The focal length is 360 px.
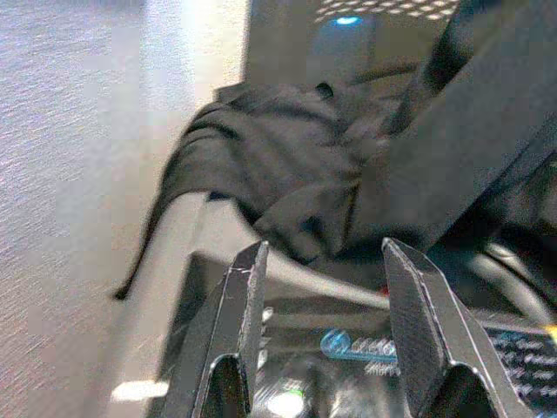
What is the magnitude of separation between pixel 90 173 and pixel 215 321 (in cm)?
29.6

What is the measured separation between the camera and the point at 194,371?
0.07 m

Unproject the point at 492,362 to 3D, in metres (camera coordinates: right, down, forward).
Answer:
(0.040, 0.029, 0.066)

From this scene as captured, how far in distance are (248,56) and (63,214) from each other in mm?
358

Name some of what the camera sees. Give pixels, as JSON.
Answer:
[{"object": "raised lid", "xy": [287, 43]}]

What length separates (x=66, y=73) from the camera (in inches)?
10.40

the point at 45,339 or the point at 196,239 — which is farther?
the point at 45,339

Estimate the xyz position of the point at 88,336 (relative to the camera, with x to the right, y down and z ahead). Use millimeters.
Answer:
(-188, 125, 343)

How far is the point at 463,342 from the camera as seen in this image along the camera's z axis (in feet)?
0.23

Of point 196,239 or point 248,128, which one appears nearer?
point 196,239

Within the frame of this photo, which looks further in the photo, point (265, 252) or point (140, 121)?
point (140, 121)

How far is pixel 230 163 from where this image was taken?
11.13 inches

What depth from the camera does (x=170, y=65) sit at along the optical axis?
19.47 inches

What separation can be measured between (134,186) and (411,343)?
40.3 cm

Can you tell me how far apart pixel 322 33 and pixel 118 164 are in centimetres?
27.8

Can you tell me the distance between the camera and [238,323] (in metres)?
0.07

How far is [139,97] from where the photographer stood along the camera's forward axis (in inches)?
16.01

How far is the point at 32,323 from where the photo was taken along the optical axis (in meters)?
0.27
